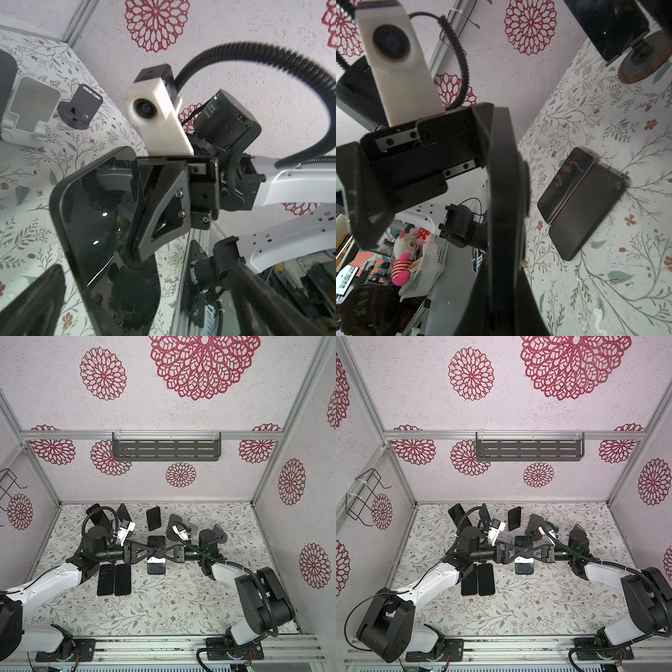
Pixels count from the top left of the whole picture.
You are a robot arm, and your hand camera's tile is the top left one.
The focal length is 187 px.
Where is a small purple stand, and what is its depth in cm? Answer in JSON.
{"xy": [80, 107], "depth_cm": 42.6}
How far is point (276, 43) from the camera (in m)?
0.524
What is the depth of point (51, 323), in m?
0.081
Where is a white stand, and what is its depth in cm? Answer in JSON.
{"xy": [30, 113], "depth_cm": 32.1}
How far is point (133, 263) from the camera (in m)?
0.139
